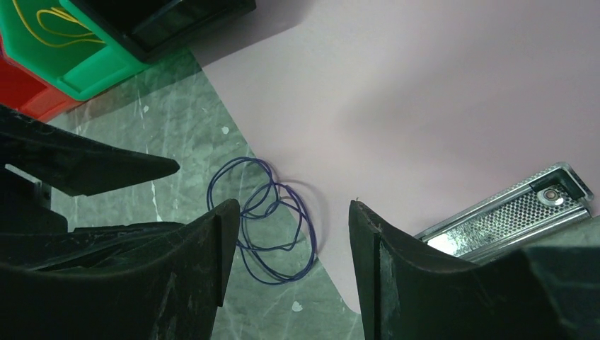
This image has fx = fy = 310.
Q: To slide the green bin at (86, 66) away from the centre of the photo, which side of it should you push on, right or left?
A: right
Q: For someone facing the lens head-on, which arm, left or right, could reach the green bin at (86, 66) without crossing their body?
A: right
